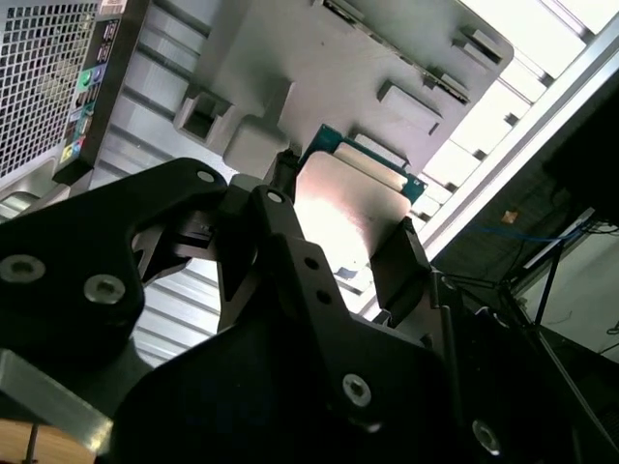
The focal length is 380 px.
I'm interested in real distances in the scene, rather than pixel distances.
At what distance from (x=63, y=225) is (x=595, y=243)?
145.4cm

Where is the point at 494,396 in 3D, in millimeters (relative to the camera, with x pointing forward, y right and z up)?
(76, 37, -34)

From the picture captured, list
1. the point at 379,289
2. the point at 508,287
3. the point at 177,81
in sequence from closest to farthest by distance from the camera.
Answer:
1. the point at 379,289
2. the point at 177,81
3. the point at 508,287

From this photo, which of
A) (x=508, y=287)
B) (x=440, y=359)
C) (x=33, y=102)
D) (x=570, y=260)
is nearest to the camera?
(x=440, y=359)

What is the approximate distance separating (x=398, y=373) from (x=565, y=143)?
138.2cm

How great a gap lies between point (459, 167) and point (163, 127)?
278 mm

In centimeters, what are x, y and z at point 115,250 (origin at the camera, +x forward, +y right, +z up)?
(7.3, -3.7, -0.4)

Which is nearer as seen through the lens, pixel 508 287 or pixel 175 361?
pixel 175 361

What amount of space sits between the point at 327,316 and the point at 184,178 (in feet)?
0.184

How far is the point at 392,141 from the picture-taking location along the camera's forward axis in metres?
0.342

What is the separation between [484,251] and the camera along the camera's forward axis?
140.1 centimetres

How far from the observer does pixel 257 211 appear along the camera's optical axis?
4.10 inches

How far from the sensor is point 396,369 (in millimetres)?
76

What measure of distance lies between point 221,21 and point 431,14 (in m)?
0.162

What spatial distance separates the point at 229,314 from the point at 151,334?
44.4 centimetres

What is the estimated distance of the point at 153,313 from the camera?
0.469 m

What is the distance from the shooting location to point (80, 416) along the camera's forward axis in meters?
0.057

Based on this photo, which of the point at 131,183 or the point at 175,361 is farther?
the point at 131,183

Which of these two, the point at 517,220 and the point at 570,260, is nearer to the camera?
the point at 570,260

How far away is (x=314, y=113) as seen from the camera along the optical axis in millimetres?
330

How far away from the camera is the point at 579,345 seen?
1478 millimetres

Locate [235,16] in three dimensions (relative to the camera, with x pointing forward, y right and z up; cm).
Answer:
(29.3, -5.6, 16.5)

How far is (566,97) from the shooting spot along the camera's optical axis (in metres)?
0.326
